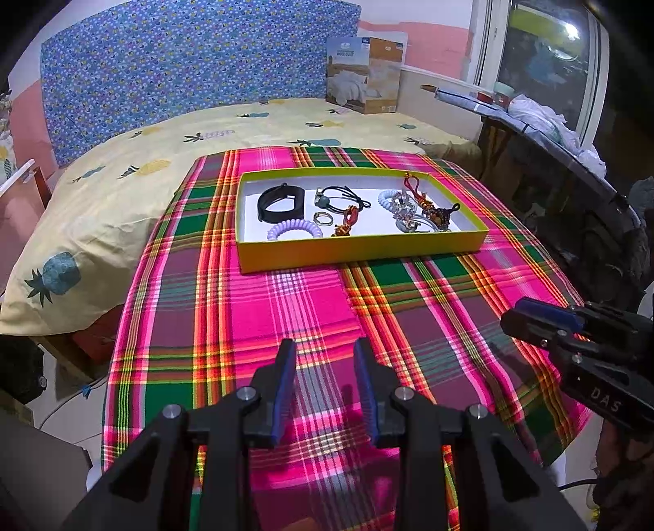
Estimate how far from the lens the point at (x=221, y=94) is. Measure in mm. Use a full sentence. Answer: The estimated depth of the point at (x=221, y=94) from the camera is 1023 millimetres.
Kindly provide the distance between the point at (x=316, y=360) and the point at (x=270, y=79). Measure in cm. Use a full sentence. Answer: A straight line from the point at (x=316, y=360) to the point at (x=270, y=79) would be 159.6 centimetres long.
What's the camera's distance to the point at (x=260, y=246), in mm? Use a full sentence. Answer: In camera coordinates, the point at (x=260, y=246) has a depth of 195 millimetres.
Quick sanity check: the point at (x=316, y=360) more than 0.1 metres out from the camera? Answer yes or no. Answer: Yes
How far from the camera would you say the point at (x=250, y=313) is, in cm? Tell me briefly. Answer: The depth of the point at (x=250, y=313) is 18.7 centimetres.
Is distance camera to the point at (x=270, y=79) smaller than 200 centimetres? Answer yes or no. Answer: Yes
